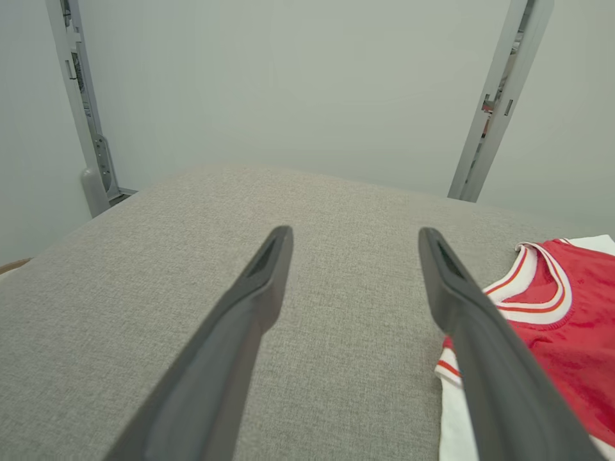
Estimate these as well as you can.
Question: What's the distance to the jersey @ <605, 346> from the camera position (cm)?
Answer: 21.7 cm

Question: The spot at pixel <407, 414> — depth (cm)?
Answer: 19.8 cm

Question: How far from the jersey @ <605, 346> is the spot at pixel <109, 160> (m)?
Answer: 1.140 m

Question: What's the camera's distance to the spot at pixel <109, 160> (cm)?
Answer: 96.2 cm

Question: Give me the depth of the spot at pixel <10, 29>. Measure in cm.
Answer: 50.2 cm

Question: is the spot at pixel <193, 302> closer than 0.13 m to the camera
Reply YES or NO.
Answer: NO

